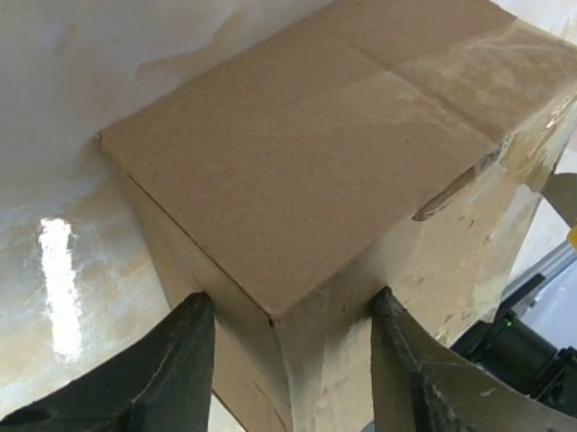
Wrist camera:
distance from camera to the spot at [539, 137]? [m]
0.135 m
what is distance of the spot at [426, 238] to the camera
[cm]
12.7 cm
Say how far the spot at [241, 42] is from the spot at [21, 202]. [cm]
6.2 cm
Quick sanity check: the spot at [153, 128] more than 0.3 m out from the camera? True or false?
False
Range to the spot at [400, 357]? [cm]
9.9 cm
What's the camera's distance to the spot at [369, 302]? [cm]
13.0 cm
